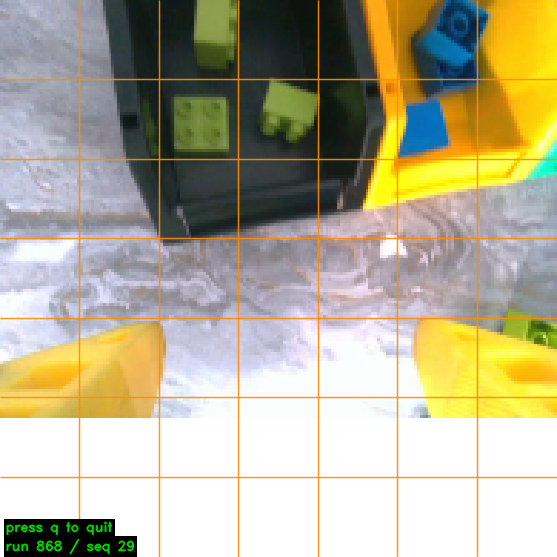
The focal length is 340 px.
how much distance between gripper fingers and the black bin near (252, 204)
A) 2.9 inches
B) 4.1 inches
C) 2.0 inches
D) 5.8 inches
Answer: B)
